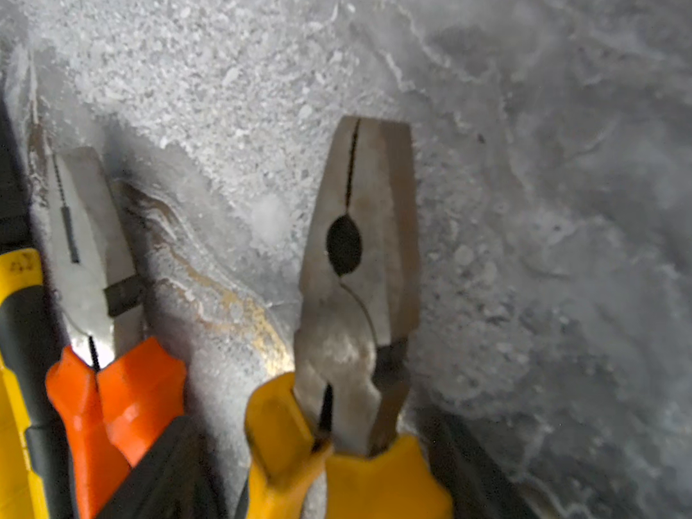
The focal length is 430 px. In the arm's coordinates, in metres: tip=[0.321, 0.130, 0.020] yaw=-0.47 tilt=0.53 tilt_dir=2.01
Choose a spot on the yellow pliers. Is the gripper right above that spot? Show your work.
Yellow pliers: at (322, 415)
Going straight down, the gripper lands at: (320, 443)
Error right in the picture ~ 0.004 m
Error up in the picture ~ 0.011 m
Picture right, in the arm's axes = (cos(yaw), sin(yaw)) = (cos(-0.47), sin(-0.47)) = (0.892, -0.453)
Picture up, in the arm's axes = (-sin(yaw), cos(yaw)) = (0.453, 0.892)
Move = error right * picture right + error up * picture up = 0.004 * (0.892, -0.453) + 0.011 * (0.453, 0.892) = (0.009, 0.008) m
Goal = tip + move = (0.321, 0.130) + (0.009, 0.008) = (0.330, 0.138) m
Length of the move = sqrt(0.009**2 + 0.008**2) = 0.012 m
Lined up (within 0.02 m)? 0.012 < 0.02, so yes
